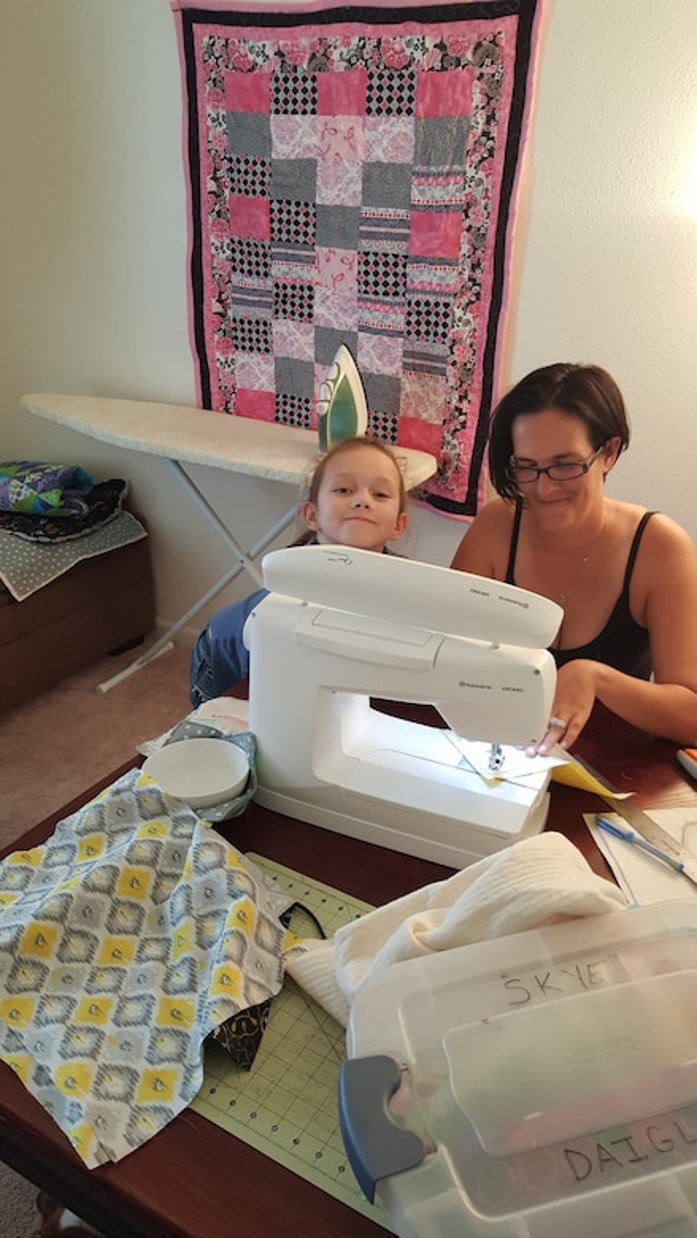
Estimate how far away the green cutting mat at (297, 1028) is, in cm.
74.3
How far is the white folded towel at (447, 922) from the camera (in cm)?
76.1
